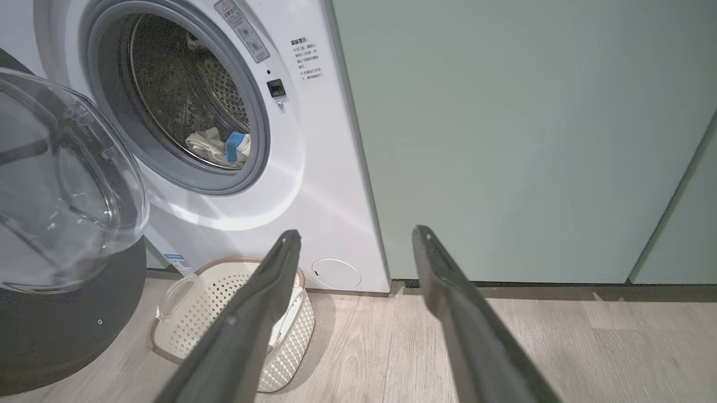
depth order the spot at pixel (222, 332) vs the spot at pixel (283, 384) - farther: spot at pixel (283, 384)
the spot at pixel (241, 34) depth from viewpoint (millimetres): 342
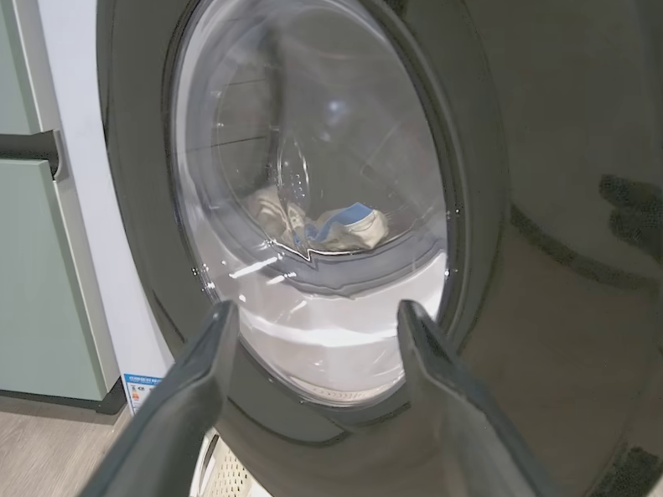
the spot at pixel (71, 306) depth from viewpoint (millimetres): 539
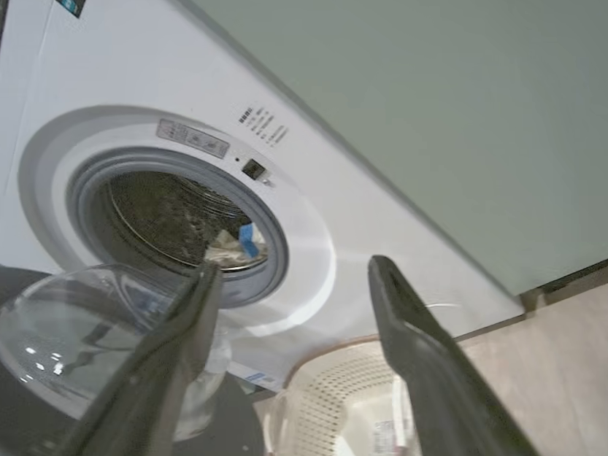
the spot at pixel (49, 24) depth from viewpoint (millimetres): 307
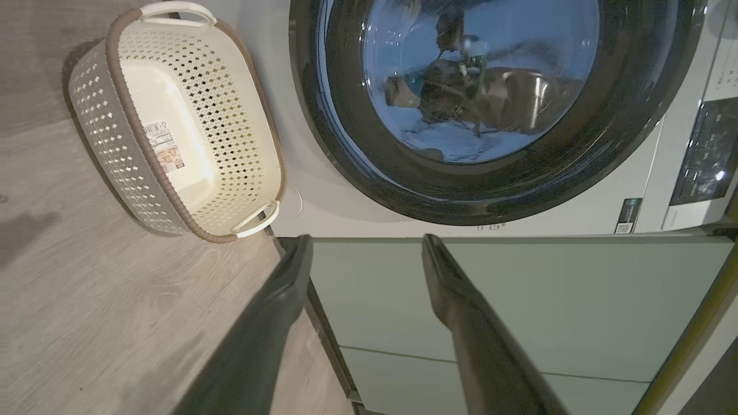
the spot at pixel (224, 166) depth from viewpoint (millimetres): 533
